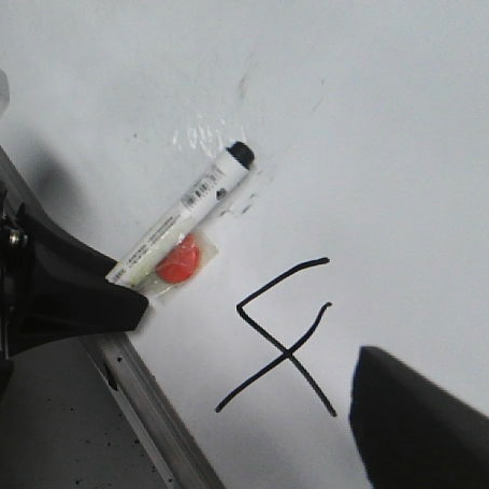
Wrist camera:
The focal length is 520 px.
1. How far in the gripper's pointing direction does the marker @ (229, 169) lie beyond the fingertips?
Roughly 16.2 cm ahead of the tips.
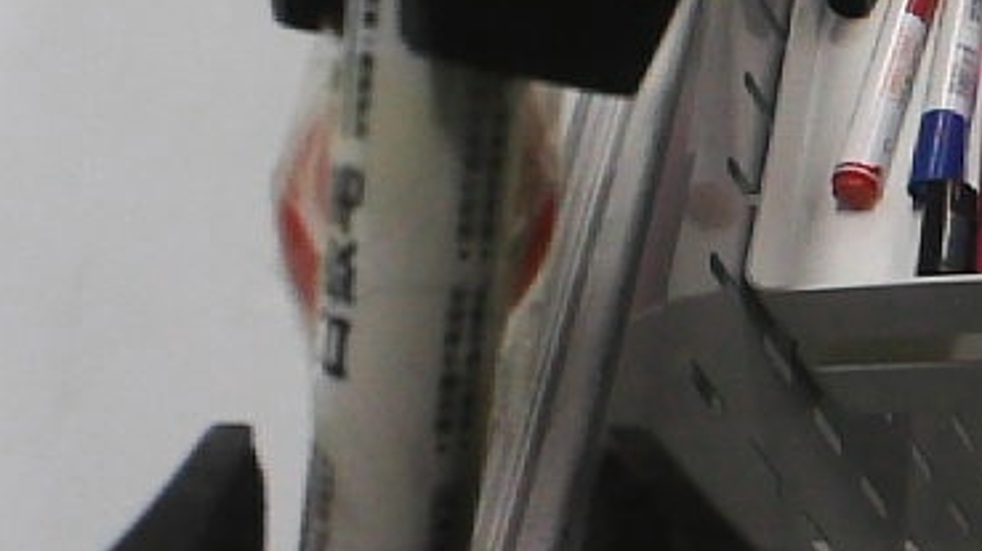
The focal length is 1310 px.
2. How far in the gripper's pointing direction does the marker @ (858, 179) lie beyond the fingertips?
Roughly 31.3 cm ahead of the tips.
